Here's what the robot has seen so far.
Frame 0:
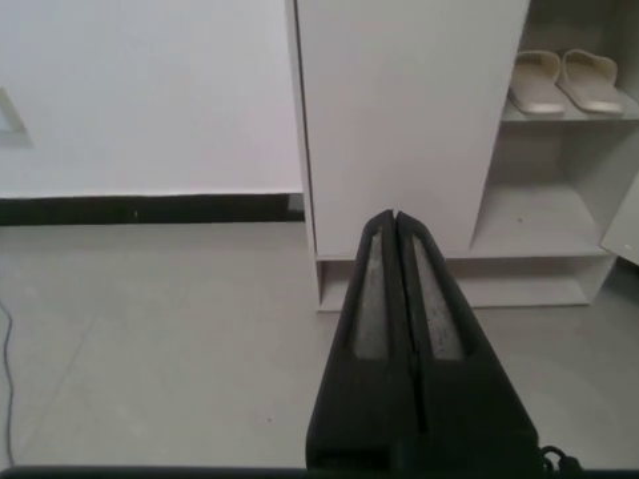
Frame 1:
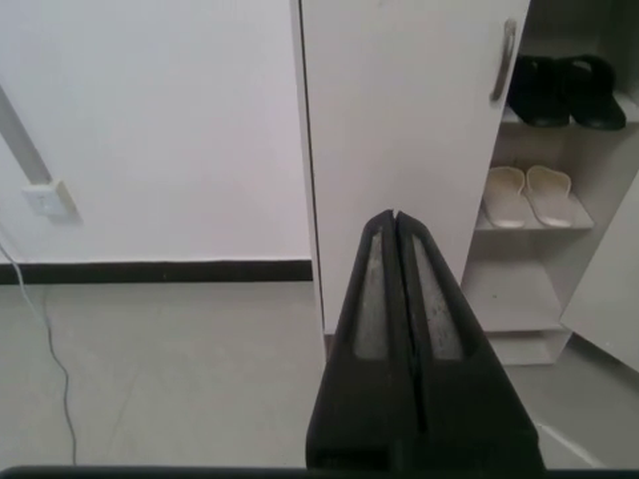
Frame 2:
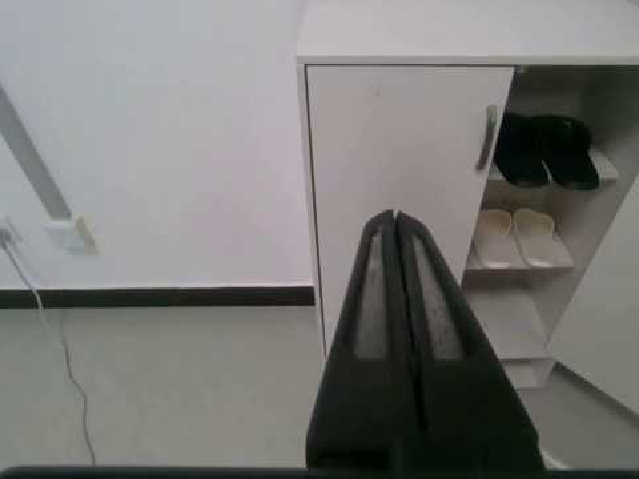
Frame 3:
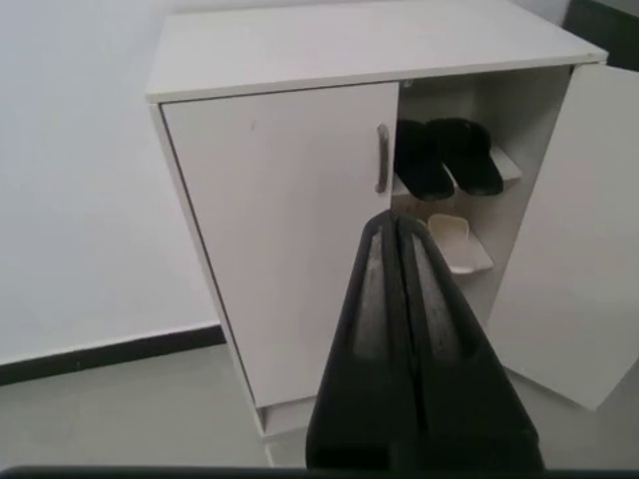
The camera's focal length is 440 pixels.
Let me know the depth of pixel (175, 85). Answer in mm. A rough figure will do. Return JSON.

{"value_mm": 438}

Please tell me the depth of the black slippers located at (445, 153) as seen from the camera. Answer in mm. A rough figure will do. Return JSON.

{"value_mm": 735}

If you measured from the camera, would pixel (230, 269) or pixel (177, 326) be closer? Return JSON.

{"value": "pixel (230, 269)"}

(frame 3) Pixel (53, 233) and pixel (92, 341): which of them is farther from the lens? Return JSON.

{"value": "pixel (92, 341)"}

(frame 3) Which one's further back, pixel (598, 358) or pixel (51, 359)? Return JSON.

{"value": "pixel (51, 359)"}

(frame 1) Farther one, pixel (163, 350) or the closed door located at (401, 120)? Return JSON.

{"value": "pixel (163, 350)"}

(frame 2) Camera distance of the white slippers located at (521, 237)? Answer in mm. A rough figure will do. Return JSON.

{"value_mm": 895}

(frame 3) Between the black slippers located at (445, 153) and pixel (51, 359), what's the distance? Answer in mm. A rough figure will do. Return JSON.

{"value_mm": 1046}

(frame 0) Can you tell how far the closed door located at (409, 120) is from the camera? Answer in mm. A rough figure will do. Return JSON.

{"value_mm": 558}

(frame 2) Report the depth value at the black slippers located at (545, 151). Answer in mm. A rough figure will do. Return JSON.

{"value_mm": 737}

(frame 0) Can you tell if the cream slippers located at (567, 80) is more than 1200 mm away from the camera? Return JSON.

{"value": false}

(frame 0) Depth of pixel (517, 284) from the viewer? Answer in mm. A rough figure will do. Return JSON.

{"value_mm": 853}

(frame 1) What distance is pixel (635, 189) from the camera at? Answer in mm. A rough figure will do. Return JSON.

{"value_mm": 643}

